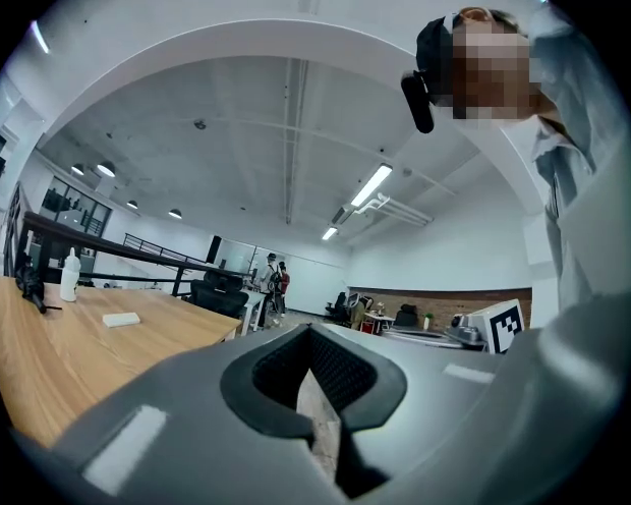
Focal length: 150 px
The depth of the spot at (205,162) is 296 cm.
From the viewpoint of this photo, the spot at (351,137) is 211 cm away.
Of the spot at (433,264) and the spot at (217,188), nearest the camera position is the spot at (433,264).
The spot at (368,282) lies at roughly 455 cm from the camera.
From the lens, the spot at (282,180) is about 358 cm away.
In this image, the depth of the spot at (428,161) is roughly 191 cm.
